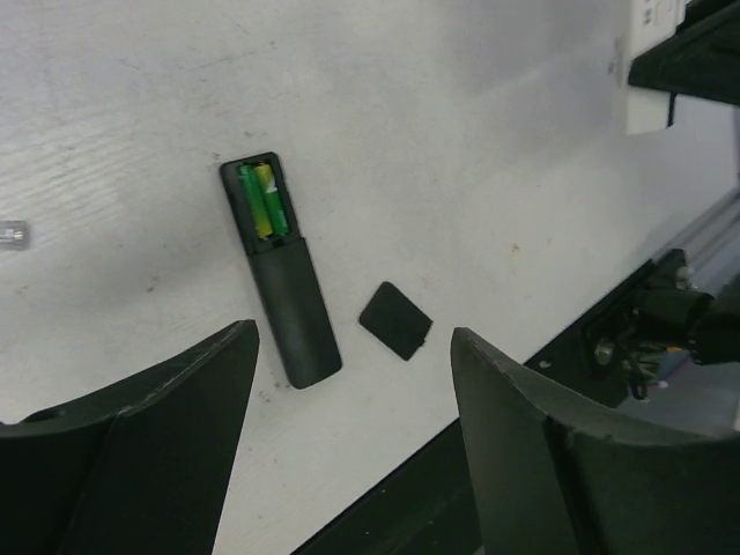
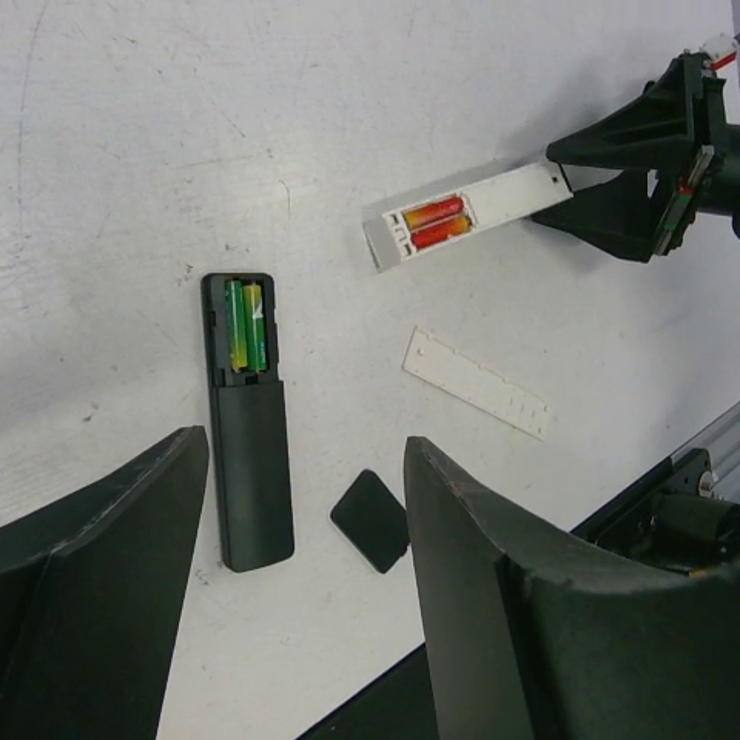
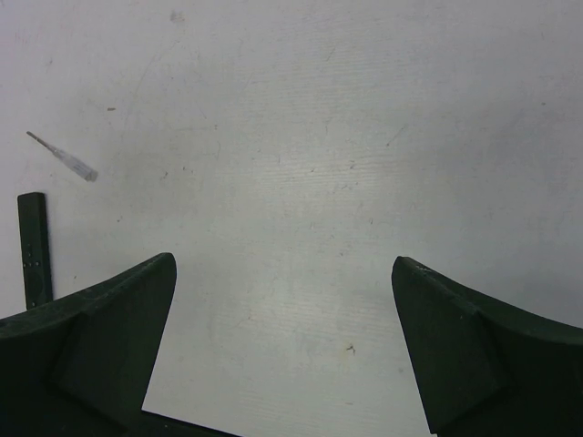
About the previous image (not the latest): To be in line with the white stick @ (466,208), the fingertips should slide 88 mm right.
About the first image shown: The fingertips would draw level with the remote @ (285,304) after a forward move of 88 mm.
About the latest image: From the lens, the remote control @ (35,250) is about 446 mm away.
